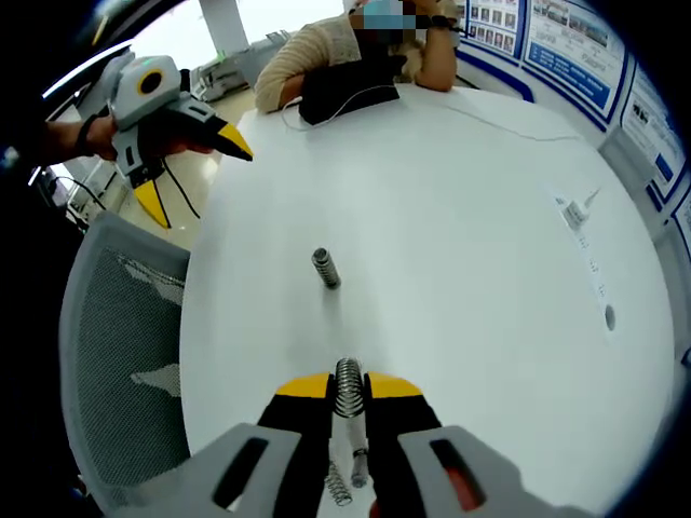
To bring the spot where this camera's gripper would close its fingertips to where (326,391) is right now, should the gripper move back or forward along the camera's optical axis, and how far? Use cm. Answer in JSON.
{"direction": "back", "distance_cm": 4.0}

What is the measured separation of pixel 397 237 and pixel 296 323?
0.458 feet

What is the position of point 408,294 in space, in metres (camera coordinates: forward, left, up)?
(0.215, -0.057, -0.026)

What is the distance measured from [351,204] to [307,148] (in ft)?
0.52

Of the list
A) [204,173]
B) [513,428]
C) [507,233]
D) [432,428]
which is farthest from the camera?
[204,173]

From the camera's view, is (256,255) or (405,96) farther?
(405,96)

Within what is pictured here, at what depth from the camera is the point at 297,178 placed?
306 mm

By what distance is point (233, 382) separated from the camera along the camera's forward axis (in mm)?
188

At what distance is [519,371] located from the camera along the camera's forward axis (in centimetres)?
16.4

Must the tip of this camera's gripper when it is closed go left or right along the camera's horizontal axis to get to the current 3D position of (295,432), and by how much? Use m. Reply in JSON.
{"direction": "left", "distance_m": 0.021}

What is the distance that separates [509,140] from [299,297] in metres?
0.48

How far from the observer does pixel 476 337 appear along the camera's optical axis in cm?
18.8

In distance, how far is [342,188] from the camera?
11.28 inches

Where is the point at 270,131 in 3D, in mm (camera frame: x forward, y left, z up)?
(393, 166, 285)

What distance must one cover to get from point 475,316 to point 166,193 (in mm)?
2581

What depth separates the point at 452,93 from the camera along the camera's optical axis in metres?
0.43

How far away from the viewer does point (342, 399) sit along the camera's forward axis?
9.4 centimetres

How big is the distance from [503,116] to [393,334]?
1.947 feet

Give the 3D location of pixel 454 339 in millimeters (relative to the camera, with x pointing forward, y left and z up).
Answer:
(191, -98, -68)

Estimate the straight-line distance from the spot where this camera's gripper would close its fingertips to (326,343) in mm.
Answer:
81

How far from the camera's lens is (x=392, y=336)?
0.20 metres

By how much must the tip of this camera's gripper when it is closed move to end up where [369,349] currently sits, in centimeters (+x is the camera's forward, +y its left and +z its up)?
(7.1, -1.4, -1.2)

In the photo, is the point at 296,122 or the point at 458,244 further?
the point at 296,122

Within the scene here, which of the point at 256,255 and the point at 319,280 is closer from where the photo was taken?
the point at 319,280

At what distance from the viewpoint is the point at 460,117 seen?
36.6 centimetres

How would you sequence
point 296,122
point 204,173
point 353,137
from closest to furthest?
point 353,137 < point 296,122 < point 204,173

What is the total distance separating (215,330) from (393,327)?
191mm
